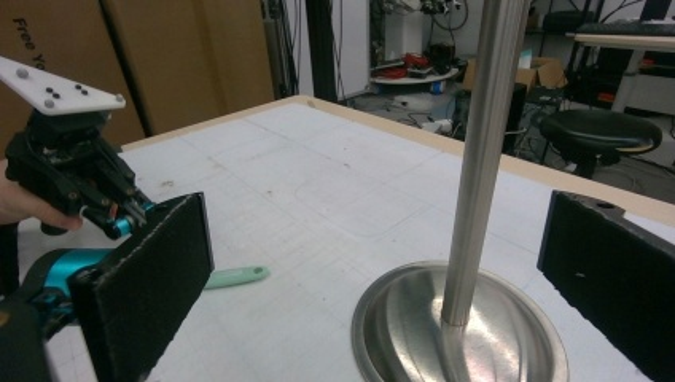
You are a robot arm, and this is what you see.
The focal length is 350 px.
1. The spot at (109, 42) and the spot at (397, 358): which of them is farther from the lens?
The spot at (109, 42), it's more distant.
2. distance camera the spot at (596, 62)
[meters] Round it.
Close to 2.4 m.
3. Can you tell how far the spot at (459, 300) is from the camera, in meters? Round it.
Around 0.2 m.
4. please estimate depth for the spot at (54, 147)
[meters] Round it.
0.3 m from the camera.
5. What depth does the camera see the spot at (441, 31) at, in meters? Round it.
3.4 m.
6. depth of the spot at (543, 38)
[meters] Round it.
Approximately 3.1 m.
